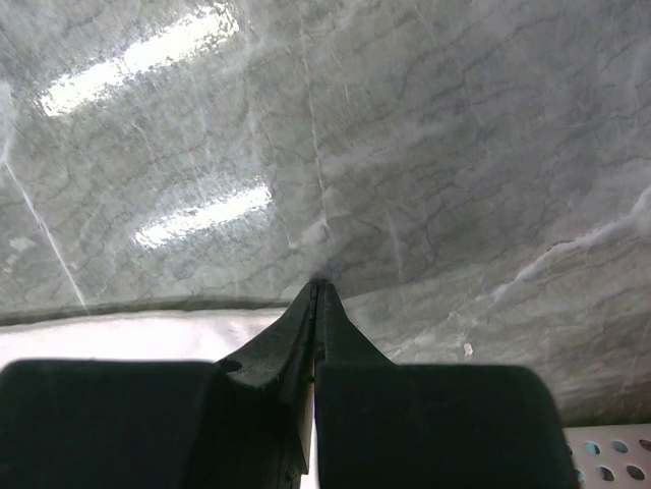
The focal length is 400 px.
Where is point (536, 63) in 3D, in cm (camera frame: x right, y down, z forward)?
(5.4, -4.8, 10.6)

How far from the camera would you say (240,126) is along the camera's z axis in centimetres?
11.8

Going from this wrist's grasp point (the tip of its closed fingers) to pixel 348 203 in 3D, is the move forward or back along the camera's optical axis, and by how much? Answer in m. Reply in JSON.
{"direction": "back", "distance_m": 0.019}

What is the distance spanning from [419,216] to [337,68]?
5.3 centimetres

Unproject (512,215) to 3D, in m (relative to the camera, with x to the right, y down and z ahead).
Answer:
(0.059, -0.009, 0.131)

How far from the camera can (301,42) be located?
0.345 ft

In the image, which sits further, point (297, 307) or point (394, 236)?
point (394, 236)

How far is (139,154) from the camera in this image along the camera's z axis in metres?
0.12

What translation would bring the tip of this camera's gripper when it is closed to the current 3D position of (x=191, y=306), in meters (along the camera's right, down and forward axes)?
(-0.050, 0.006, 0.007)

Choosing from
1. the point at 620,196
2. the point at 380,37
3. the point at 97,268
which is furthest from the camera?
the point at 97,268

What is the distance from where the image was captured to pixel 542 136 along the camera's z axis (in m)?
0.12

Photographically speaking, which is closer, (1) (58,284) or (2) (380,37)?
(2) (380,37)

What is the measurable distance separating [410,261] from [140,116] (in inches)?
3.86

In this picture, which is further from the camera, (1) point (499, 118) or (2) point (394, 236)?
(2) point (394, 236)

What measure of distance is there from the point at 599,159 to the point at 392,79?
0.224ft

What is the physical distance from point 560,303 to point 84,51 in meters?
0.18

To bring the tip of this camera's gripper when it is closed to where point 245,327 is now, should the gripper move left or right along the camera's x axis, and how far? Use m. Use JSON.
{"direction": "left", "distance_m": 0.030}

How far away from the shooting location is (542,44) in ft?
0.34

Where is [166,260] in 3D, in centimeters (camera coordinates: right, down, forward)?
(-6.1, 0.6, 14.5)

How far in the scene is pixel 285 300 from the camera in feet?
0.50

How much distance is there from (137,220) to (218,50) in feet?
0.21

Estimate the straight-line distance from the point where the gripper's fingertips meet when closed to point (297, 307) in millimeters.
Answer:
34

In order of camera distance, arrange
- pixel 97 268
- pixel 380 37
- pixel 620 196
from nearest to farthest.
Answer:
pixel 380 37 → pixel 620 196 → pixel 97 268

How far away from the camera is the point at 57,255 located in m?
0.14

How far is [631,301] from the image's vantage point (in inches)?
5.88

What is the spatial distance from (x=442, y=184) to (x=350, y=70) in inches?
1.77

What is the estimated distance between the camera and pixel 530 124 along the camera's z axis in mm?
115
